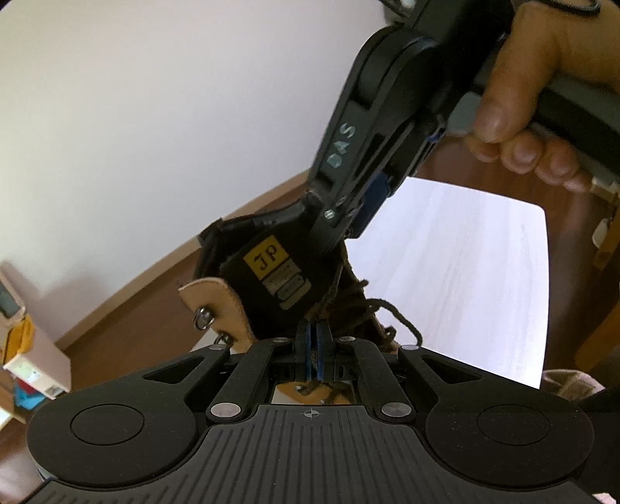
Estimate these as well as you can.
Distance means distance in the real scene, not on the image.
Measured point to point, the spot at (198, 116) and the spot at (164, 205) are 48.5 cm apart.
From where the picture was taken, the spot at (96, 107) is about 89.2 cm away.
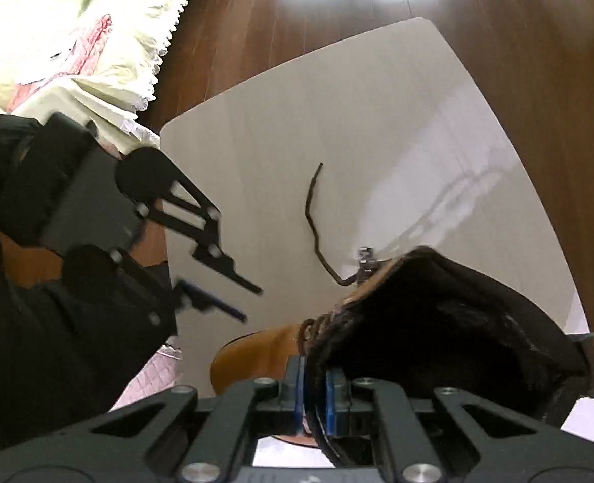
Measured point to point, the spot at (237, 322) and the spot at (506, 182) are 29.4 cm apart.
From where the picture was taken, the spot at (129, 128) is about 120.2 cm away.
